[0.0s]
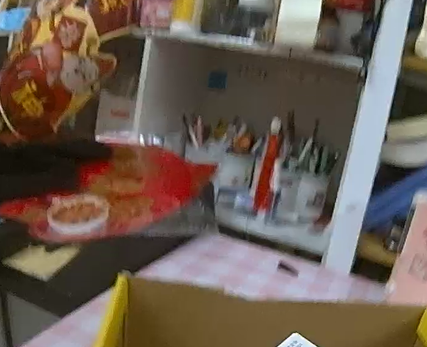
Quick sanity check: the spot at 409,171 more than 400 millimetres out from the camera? yes
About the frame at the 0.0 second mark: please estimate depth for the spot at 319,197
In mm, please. 818 millimetres
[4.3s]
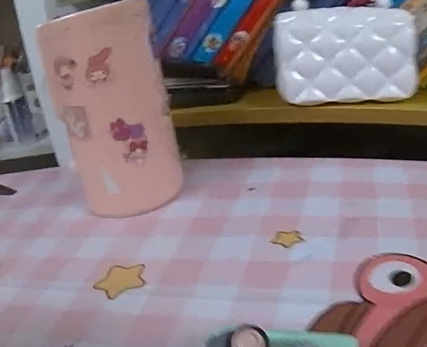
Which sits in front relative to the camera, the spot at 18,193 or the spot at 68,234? the spot at 68,234
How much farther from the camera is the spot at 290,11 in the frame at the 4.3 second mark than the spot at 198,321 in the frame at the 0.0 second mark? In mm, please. 69 millimetres
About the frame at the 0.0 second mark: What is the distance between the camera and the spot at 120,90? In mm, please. 896 millimetres
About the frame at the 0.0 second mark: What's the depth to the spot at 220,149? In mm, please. 877 millimetres
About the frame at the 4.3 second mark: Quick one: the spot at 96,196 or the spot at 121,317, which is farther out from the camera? the spot at 96,196
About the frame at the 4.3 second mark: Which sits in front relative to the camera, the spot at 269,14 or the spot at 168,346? the spot at 168,346
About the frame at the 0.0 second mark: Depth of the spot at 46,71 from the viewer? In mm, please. 764 millimetres
